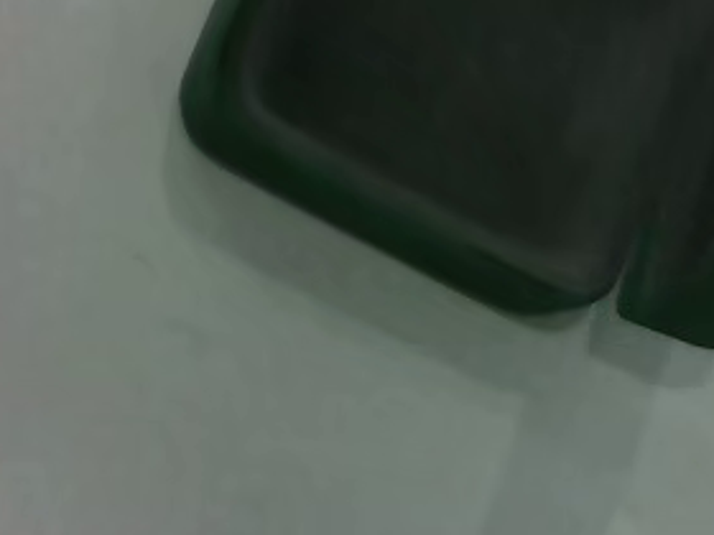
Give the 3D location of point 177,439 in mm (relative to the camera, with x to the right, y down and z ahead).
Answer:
(-22, 21, 186)

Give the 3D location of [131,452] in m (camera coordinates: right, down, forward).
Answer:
(-0.027, 0.022, 0.184)

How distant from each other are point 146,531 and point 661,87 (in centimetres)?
9.4

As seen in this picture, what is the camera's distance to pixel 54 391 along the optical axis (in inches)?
7.11

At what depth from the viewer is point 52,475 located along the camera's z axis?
17.9 centimetres

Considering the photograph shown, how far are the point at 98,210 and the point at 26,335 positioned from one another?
17 mm

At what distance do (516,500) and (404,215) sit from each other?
0.138 ft

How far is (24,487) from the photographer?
0.583 feet

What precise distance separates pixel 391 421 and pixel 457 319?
1.7 cm

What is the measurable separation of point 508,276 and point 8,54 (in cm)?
6.8

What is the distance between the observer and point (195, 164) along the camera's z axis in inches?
7.56

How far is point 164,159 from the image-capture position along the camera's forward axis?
0.190m

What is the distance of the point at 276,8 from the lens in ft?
0.633

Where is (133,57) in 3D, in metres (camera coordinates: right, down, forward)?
(-0.027, -0.026, 0.191)

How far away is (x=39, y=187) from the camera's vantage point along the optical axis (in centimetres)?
18.3

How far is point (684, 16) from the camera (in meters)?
0.219

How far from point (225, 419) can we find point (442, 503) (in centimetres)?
3.2

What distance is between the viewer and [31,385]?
0.180 m
